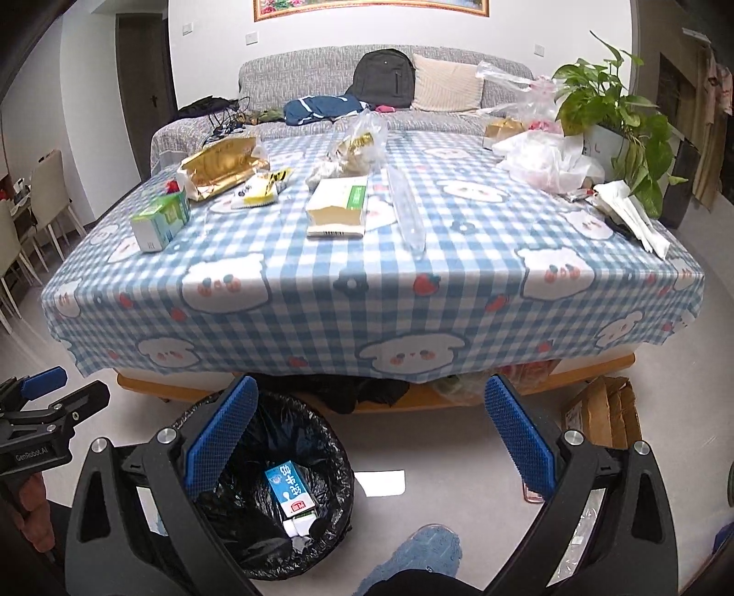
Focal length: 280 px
the spot at pixel (481, 381) observed depth ... 39.4 centimetres
the spot at pixel (156, 295) or the spot at pixel (229, 355) nearer camera ... the spot at pixel (156, 295)
distance between the spot at pixel (369, 422) and the spot at pixel (229, 355) ... 37.6 centimetres
the spot at pixel (156, 295) to the spot at pixel (319, 144) dist ... 49.8 centimetres
greater camera distance (the spot at pixel (319, 144), the spot at pixel (405, 219)) ... the spot at pixel (319, 144)
